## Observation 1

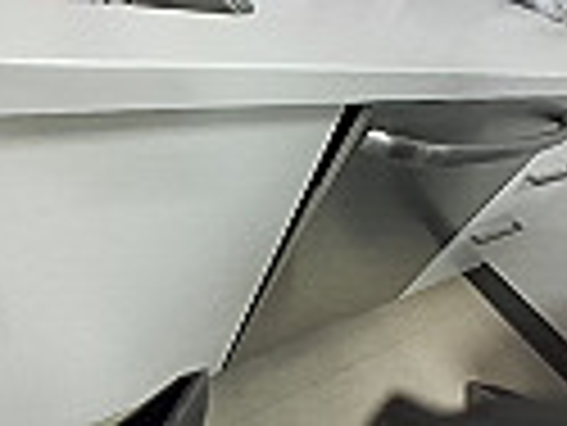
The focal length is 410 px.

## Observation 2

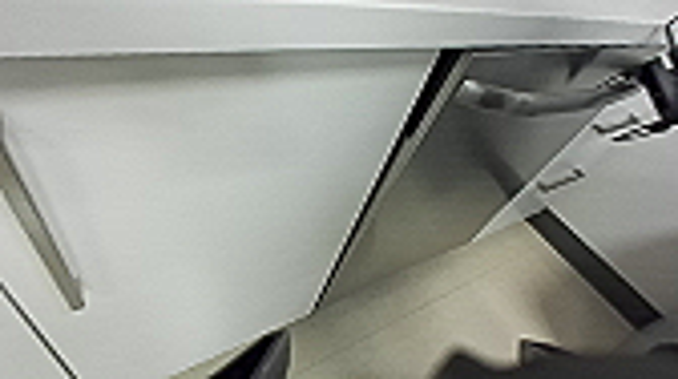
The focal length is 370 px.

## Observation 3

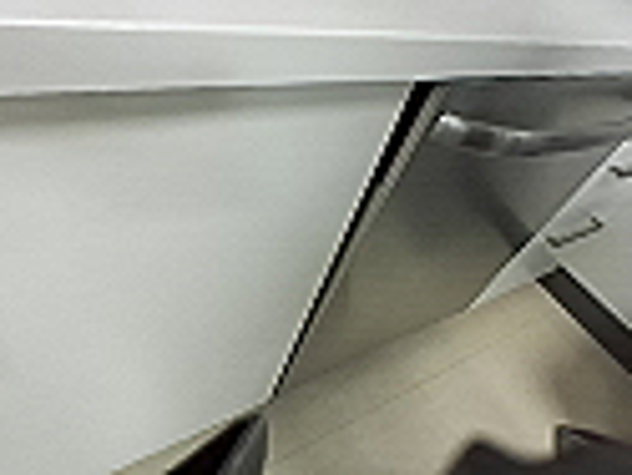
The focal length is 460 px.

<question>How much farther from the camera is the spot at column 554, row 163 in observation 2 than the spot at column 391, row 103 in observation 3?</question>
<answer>2.0ft</answer>
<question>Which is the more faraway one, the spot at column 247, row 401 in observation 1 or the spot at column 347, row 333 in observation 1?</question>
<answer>the spot at column 347, row 333 in observation 1</answer>
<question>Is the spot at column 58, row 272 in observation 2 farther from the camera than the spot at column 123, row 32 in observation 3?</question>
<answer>yes</answer>
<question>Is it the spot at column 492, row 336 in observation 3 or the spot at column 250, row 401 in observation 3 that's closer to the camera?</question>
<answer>the spot at column 250, row 401 in observation 3</answer>
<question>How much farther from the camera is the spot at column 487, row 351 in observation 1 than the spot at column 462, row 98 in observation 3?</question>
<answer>3.1ft</answer>
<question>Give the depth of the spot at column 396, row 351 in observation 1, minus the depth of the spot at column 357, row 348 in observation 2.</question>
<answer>0.9ft</answer>
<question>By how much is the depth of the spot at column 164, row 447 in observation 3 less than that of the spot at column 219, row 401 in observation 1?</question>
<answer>0.5ft</answer>
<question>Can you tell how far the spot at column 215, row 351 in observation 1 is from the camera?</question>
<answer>2.9ft</answer>
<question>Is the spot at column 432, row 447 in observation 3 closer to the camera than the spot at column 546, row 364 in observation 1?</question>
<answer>yes</answer>
